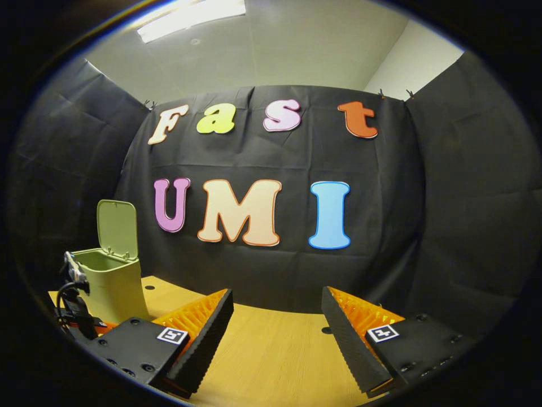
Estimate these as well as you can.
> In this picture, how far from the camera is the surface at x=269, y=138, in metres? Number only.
0.821
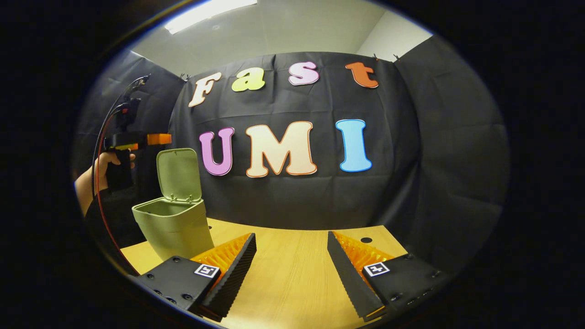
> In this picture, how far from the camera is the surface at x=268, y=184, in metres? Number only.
0.747
